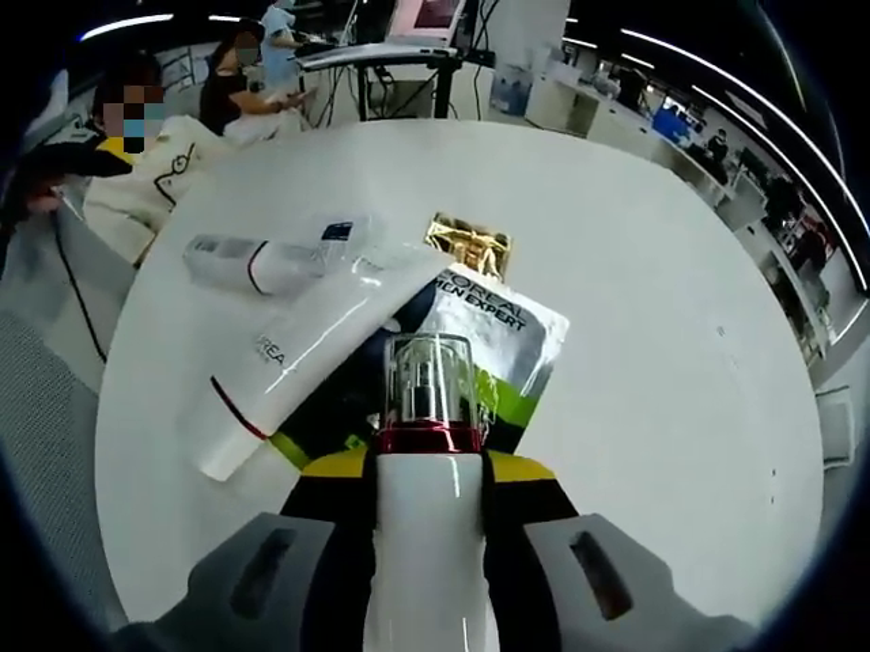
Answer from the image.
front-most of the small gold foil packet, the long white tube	the long white tube
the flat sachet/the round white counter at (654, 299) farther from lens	the round white counter
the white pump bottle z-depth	73 millimetres
